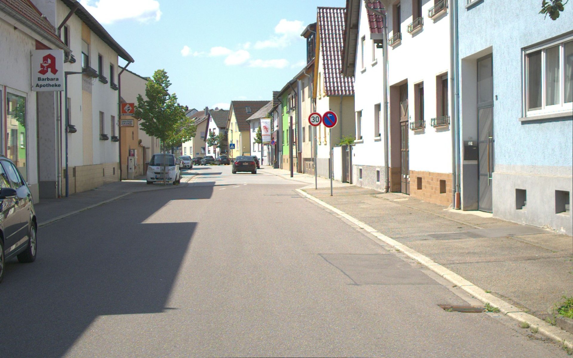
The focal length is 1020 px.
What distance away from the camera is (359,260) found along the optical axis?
1466 cm

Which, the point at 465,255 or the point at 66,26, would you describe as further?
the point at 66,26

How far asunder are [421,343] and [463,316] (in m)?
1.65

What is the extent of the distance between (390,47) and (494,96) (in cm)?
1257

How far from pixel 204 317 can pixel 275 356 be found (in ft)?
6.40

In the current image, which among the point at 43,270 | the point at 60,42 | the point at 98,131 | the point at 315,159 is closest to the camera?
the point at 43,270

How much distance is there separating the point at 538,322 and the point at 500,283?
2.70m

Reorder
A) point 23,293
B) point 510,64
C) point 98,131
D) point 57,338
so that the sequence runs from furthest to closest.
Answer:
point 98,131 → point 510,64 → point 23,293 → point 57,338

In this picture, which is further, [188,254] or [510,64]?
[510,64]

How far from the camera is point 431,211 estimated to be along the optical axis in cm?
2464

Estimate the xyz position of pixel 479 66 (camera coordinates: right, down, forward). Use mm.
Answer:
(4566, -2529, 23962)

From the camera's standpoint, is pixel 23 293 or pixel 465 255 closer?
pixel 23 293

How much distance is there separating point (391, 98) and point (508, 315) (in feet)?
88.5

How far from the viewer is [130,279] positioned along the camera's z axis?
12.5m

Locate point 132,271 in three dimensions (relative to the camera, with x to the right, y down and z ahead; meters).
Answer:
(-1.97, 1.25, 13.27)

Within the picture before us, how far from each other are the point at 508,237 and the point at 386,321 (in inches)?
320

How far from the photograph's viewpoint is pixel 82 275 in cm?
1308

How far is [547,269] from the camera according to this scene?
12.9m

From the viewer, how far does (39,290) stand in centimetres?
1167

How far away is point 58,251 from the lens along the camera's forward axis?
1653 cm

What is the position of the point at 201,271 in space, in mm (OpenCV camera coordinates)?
(-1067, 1228, 13180)

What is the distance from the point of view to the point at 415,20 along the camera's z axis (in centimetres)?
3118

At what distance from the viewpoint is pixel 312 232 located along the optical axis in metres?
19.6
